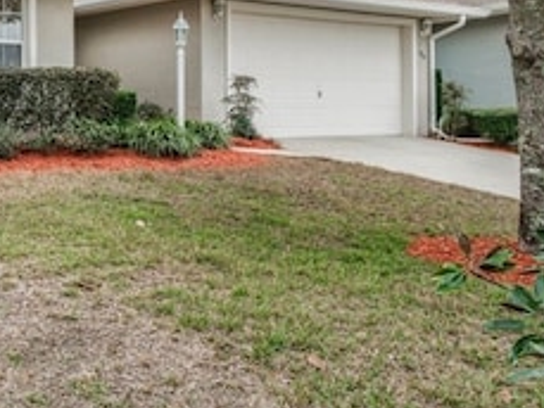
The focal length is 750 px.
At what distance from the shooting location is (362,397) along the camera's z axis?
336cm

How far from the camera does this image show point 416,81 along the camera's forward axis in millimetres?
15452

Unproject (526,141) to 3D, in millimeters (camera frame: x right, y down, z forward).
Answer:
(1731, -477, 5814)

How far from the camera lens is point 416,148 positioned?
13.1m

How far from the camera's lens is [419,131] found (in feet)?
50.9

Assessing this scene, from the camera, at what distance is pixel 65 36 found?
10.6m

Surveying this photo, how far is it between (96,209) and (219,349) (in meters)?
2.72

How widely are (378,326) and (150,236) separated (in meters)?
1.89

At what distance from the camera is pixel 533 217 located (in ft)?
19.1

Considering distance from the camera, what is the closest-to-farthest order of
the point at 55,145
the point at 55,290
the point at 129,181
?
the point at 55,290, the point at 129,181, the point at 55,145

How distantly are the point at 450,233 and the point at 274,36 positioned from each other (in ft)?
24.2

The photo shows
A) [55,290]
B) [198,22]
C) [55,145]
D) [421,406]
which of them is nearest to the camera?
[421,406]

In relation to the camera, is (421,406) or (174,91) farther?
(174,91)

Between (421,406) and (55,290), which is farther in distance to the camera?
(55,290)

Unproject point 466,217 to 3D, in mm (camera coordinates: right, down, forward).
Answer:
(1719, 82, 7559)

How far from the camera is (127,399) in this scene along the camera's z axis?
3069 mm

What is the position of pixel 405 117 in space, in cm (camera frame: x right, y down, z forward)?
(248, -175, 1546)

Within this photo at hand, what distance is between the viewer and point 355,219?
6.75 meters

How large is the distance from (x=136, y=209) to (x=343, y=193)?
8.28 feet

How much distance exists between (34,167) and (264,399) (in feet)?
18.4

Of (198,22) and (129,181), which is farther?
(198,22)

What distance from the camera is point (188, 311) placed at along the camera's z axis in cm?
400

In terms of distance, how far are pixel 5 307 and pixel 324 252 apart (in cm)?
244
